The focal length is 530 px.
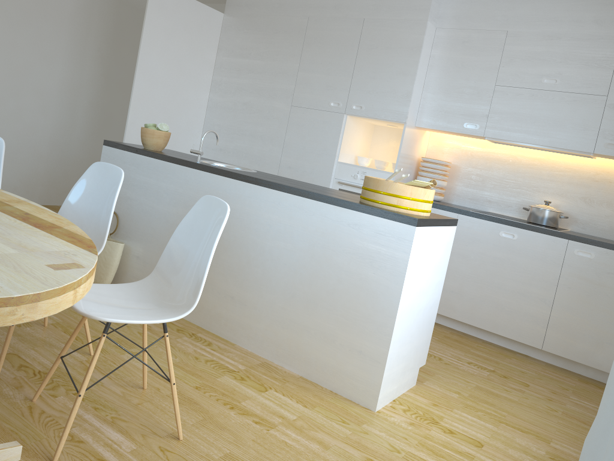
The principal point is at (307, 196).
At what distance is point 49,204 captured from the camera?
19.4ft

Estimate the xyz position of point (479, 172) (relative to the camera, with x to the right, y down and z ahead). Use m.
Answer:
(1.52, -0.21, 4.67)

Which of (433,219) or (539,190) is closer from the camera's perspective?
(433,219)

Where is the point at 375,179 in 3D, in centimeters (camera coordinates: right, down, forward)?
(34, -9, 269)

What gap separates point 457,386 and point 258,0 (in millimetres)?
4082

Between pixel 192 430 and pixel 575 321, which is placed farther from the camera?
pixel 575 321

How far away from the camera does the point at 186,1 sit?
5.17 meters

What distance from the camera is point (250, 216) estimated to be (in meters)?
3.00

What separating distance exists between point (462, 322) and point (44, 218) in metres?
3.29

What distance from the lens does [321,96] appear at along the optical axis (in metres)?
4.90

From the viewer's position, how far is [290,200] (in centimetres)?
285

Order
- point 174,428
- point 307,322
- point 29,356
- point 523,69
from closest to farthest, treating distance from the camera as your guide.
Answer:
1. point 174,428
2. point 29,356
3. point 307,322
4. point 523,69

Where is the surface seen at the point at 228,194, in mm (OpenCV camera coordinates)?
(-460, -13, 3099)

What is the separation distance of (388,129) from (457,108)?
875 mm

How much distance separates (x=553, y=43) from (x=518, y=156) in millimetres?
948

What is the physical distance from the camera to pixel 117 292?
2098 mm

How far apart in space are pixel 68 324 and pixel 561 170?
3762 mm

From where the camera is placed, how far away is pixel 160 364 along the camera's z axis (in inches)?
102

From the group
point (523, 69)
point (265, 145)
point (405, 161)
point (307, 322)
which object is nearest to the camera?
point (307, 322)

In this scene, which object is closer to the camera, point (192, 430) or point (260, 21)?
point (192, 430)

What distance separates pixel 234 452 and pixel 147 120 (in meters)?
3.76

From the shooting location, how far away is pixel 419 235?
251 cm

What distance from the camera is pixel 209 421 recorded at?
2.16 meters
